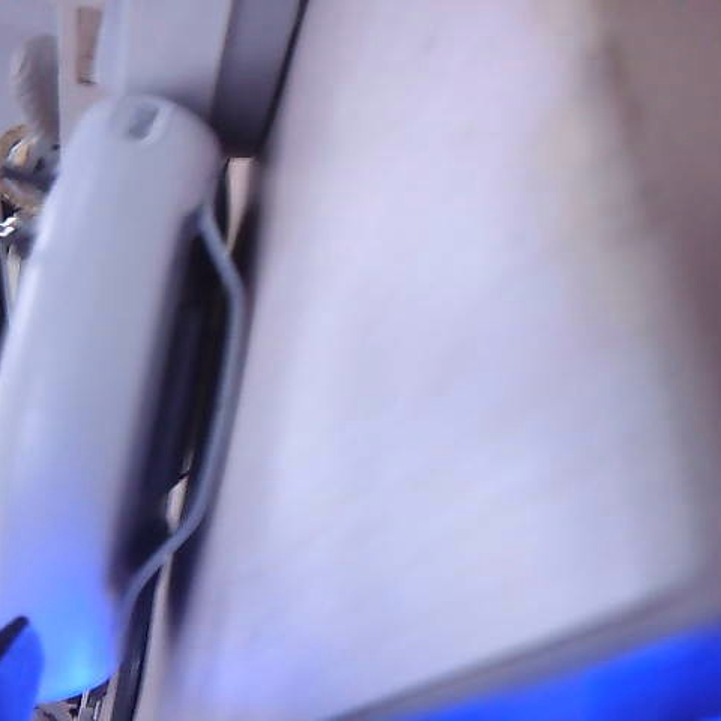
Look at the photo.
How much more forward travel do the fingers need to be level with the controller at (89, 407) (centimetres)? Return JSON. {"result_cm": 7.4}
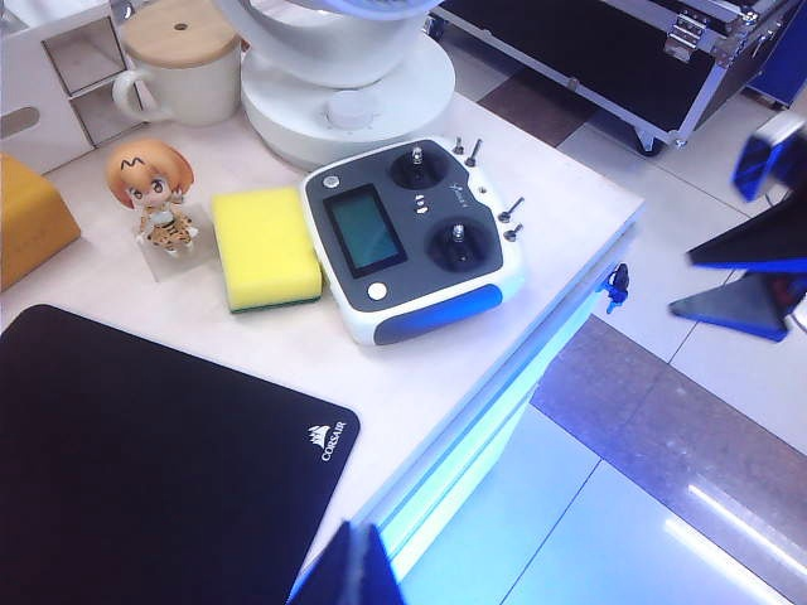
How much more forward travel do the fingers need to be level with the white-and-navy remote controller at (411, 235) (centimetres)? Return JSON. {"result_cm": 34.5}
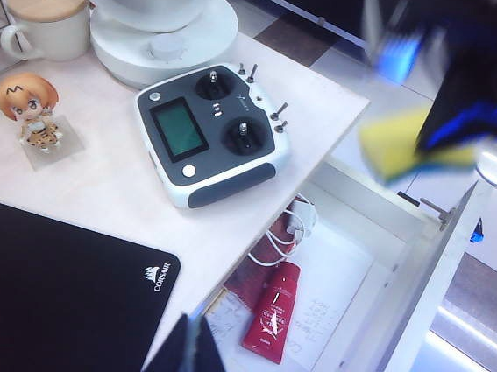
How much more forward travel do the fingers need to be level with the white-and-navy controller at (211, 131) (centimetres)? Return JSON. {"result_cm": 33.9}
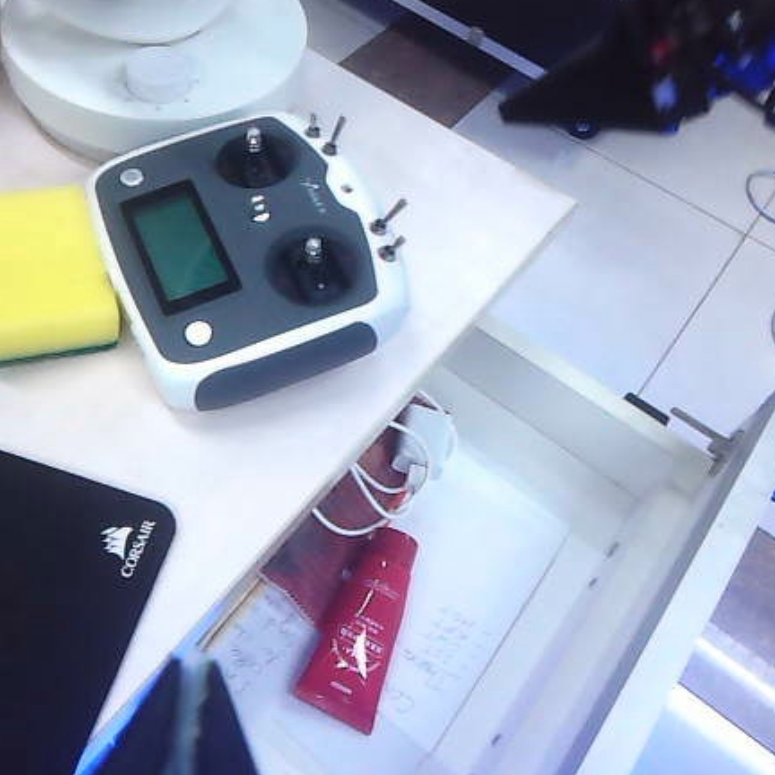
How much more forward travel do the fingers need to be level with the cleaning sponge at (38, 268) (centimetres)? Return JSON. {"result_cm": 34.3}
